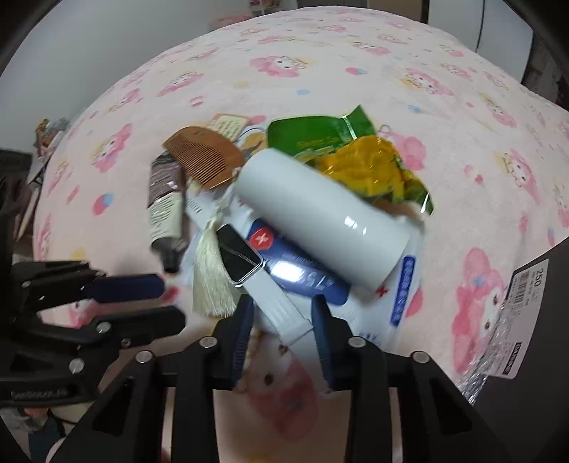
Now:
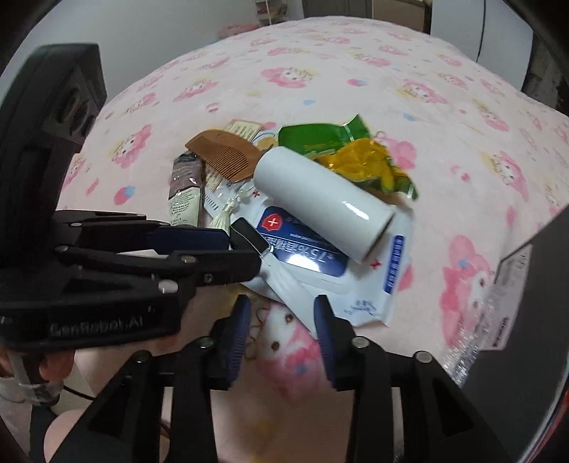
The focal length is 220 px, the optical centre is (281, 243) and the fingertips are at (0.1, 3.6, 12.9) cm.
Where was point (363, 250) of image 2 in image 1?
[372, 282]
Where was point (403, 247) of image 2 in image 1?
[413, 269]
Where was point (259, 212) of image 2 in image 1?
[245, 225]
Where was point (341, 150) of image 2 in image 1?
[342, 150]
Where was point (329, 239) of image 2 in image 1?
[329, 266]
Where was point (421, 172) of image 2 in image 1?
[432, 175]
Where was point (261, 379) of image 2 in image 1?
[255, 413]
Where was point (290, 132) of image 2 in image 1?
[281, 127]
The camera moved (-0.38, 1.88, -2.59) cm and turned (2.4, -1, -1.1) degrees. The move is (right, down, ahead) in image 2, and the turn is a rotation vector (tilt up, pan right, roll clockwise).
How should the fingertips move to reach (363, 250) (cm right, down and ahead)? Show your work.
In image 1: (372, 282)
Lens distortion: small
Corrected for the turn = (372, 282) rotated by (-2.4, 1, 1.1) degrees = (376, 294)
Disparity in y = 294 - 250 = 44 px
Pixels from centre = 294 - 243 = 51 px
Depth = (focal length * move down - pixels from centre * move ahead) / disparity = (220 * 1.88 - 51 * (-2.59)) / 44 = (413.6 - (-132.09)) / 44 = 545.69 / 44 = 12.4 cm
Right of the camera: about 4.9 cm
Down from the camera: about 0.4 cm
From the fingertips = (right, down, depth) - fingertips = (4.9, 0.4, 12.4) - (0.1, 3.6, 12.9) = (4.8, -3.2, -0.5) cm
Between the fingers? no
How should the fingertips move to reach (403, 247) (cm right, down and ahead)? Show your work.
In image 1: (413, 269)
Lens distortion: too large to triangulate
Depth: about 14.2 cm
Right of the camera: about 8.8 cm
Down from the camera: about 0.3 cm
From the fingertips = (right, down, depth) - fingertips = (8.8, 0.3, 14.2) - (0.1, 3.6, 12.9) = (8.7, -3.3, 1.3) cm
Between the fingers? no
